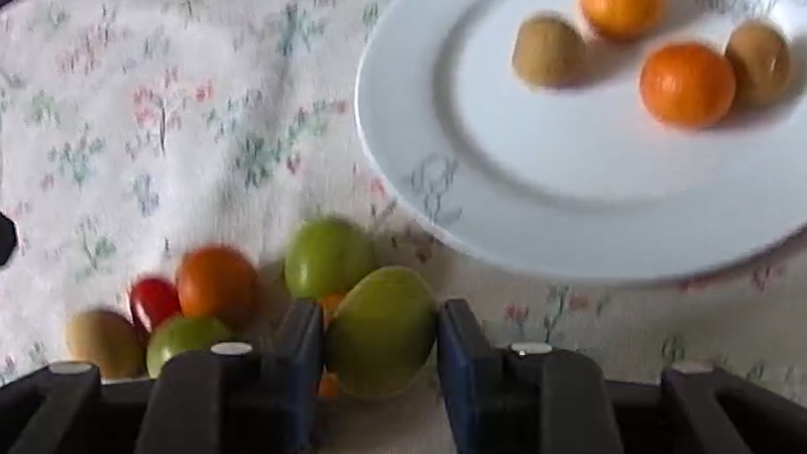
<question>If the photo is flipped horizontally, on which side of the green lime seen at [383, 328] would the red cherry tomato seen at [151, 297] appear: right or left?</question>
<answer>Right.</answer>
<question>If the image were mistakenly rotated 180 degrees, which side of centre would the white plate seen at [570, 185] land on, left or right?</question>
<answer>Left.</answer>
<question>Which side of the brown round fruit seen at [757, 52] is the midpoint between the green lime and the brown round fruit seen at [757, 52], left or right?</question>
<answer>Left.</answer>
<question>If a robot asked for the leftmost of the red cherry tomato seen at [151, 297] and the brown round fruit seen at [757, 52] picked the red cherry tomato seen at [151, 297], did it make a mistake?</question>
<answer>No.</answer>
